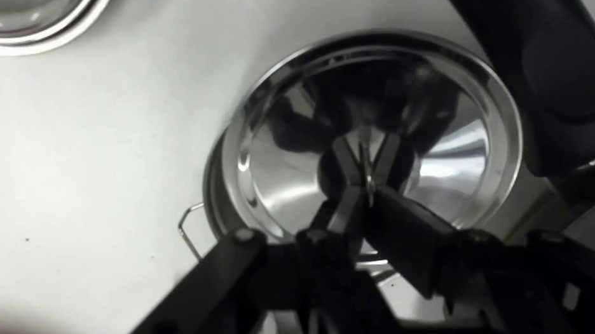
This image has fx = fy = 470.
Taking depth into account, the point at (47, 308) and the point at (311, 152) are 0.188 metres apart.
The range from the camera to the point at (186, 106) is 0.213 metres.
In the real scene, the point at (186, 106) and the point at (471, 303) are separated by 0.154 metres, point to point.
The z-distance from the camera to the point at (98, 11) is 0.184 metres.
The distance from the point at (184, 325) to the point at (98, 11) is 0.144 metres.
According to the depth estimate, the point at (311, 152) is 0.188 metres from the camera.
